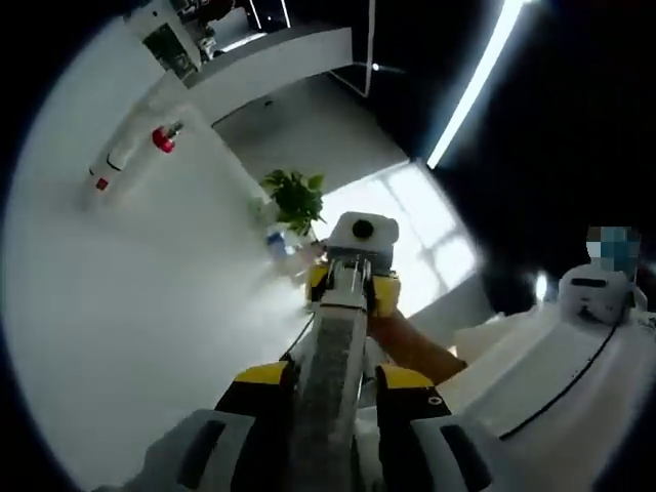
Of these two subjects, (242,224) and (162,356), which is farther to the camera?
(242,224)

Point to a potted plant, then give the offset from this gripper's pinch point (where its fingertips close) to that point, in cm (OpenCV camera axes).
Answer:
(295, 200), offset (-19.3, -37.4, 88.0)

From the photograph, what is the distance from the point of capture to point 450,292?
233.7 cm

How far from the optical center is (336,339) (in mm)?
103

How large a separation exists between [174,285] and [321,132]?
292.0 centimetres

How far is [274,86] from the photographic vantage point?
6.259 feet

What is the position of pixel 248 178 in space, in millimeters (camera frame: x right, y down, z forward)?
(-561, -567, 1228)

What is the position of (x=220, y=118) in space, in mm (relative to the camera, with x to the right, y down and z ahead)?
(-1486, -1922, 2009)

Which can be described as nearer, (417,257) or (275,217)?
(275,217)

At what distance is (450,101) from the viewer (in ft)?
5.357

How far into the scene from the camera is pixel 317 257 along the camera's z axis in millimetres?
975

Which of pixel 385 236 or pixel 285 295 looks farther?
pixel 285 295

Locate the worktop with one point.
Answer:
(123, 308)

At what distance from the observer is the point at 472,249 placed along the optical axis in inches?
94.65

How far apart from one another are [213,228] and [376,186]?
7.602 ft

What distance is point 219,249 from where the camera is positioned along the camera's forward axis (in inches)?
19.17

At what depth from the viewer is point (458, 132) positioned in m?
1.505

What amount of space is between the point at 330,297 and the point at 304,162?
8.985 feet

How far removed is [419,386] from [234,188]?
0.990 metres
